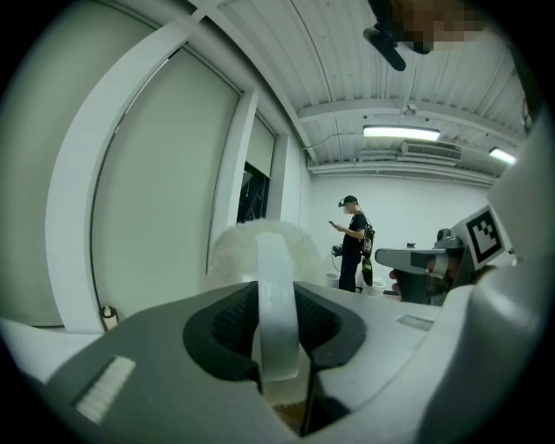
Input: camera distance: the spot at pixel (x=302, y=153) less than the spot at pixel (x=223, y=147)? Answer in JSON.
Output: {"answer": false}
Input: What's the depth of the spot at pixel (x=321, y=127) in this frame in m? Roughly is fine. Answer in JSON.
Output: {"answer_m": 1.9}
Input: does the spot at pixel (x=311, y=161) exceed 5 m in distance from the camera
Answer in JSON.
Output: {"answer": false}
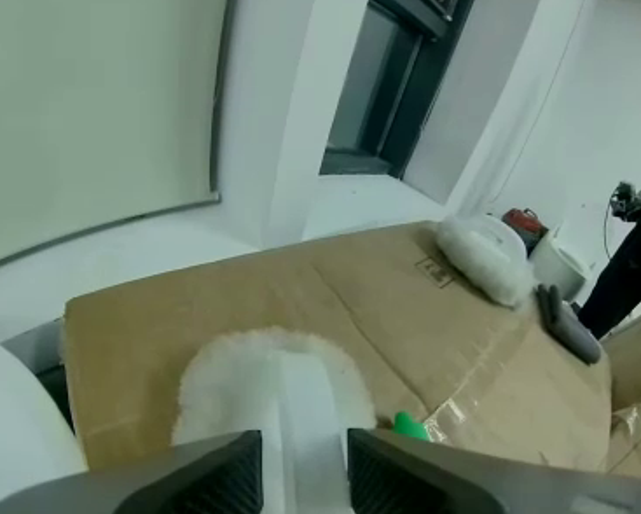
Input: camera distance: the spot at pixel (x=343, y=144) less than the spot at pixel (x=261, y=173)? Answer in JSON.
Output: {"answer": false}
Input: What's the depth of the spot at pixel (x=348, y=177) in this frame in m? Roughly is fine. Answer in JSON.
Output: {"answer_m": 1.0}
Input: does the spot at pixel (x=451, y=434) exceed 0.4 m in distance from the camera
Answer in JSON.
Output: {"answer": false}
